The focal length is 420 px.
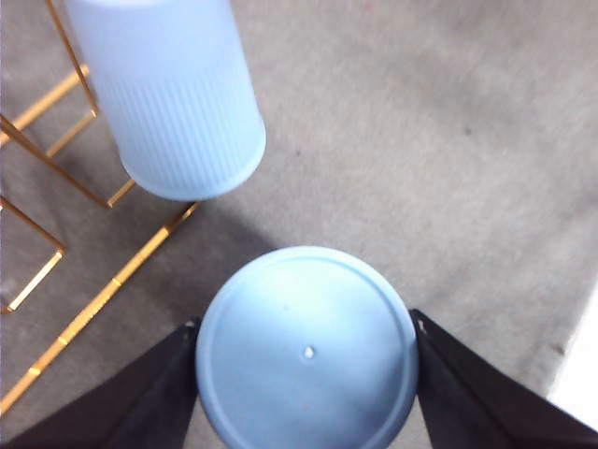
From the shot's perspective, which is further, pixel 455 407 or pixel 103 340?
pixel 103 340

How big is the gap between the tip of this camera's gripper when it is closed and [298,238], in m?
0.158

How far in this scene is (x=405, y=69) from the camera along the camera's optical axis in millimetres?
336

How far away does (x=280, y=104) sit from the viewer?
314mm

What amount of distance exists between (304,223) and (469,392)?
0.206 m

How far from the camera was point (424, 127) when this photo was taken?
0.319 m

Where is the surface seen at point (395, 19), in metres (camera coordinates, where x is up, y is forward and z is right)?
(0.171, 0.353, 0.074)

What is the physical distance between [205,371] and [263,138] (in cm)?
17.0

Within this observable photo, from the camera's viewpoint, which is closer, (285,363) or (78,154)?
(285,363)

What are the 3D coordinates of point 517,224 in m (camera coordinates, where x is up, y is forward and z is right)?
(0.001, 0.297, 0.147)

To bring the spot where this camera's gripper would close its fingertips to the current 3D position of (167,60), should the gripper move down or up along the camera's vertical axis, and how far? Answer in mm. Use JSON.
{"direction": "up", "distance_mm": 93}

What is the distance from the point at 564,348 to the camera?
0.881 feet

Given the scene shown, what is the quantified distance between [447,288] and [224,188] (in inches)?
6.11

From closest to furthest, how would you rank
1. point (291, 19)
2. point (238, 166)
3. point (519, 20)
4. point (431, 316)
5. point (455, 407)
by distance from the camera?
point (455, 407) < point (238, 166) < point (431, 316) < point (291, 19) < point (519, 20)

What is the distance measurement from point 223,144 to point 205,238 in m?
0.082

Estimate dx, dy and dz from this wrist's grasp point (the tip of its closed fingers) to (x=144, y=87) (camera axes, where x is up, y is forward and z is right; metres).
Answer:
(0.085, 0.050, -0.066)

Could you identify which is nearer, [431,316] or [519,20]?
[431,316]

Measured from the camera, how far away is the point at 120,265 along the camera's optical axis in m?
0.262

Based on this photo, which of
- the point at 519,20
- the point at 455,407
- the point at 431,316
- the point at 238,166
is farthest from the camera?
the point at 519,20

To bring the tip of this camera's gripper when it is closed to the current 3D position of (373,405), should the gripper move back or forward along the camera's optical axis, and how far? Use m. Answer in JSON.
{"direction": "back", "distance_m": 0.019}

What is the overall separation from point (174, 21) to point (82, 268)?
170 mm

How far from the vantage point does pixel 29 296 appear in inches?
9.86

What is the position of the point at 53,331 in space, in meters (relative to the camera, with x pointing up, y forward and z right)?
(-0.061, 0.245, -0.145)

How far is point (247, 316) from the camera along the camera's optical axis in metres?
0.108

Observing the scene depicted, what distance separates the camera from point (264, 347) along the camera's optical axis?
107 mm

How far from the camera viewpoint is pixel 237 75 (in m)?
0.196

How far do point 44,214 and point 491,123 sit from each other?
0.320 meters
